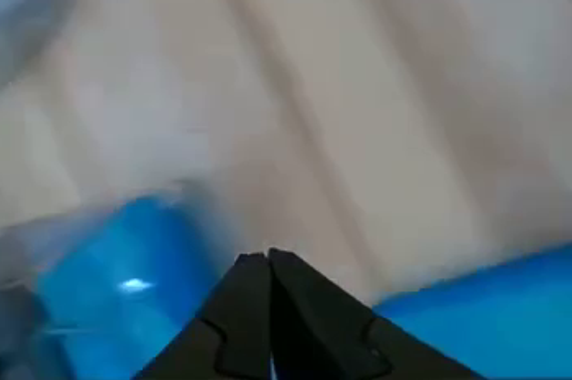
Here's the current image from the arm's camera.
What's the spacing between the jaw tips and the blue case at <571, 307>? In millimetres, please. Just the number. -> 79
